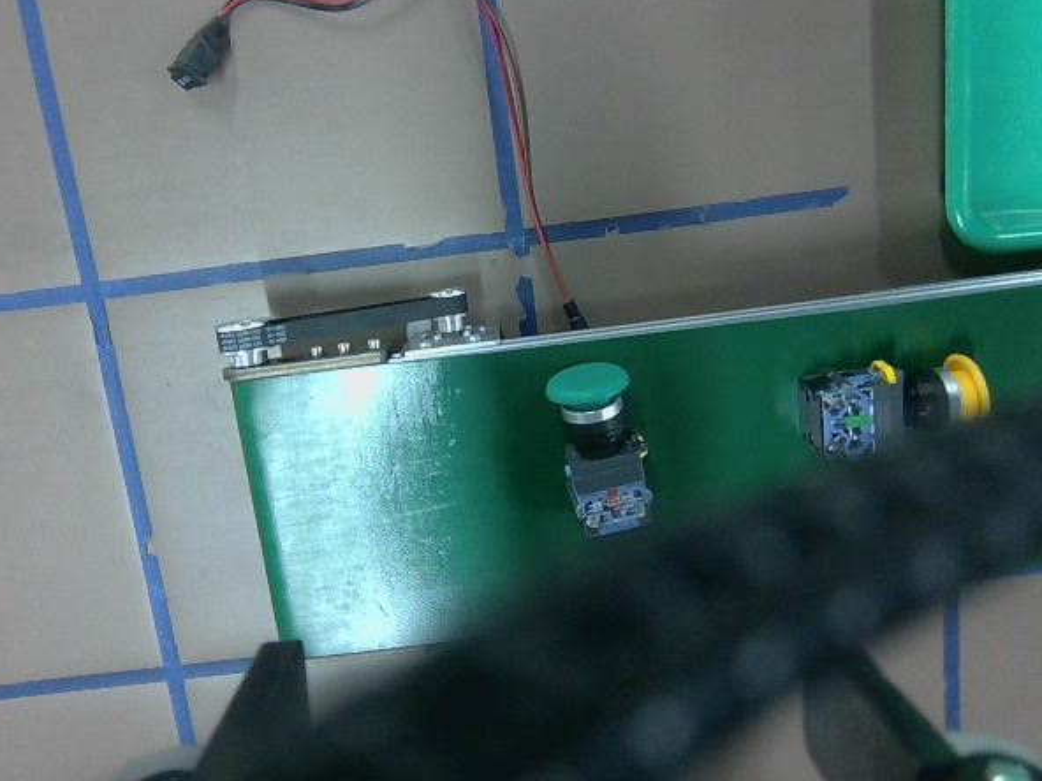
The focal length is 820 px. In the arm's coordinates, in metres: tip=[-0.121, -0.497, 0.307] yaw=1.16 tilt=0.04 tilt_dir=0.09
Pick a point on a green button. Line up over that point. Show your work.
Green button: pixel (581, 386)
Where the gripper would land: (501, 404)
Error right in the picture ≈ 0.038 m
Error up in the picture ≈ 0.010 m
Picture right, in the arm's axes = (cos(yaw), sin(yaw)) = (cos(1.16), sin(1.16)) = (0.399, 0.917)
Picture up, in the arm's axes = (-sin(yaw), cos(yaw)) = (-0.917, 0.399)
Move = error right × picture right + error up × picture up = 0.038 × (0.399, 0.917) + 0.010 × (-0.917, 0.399) = (0.006, 0.039) m
New position = tip + move = (-0.121, -0.497) + (0.006, 0.039) = (-0.115, -0.458) m
Distance to move = √(0.006² + 0.039²) = 0.039 m
Already lined up (within 0.02 m)? 0.039 ≥ 0.02, so no
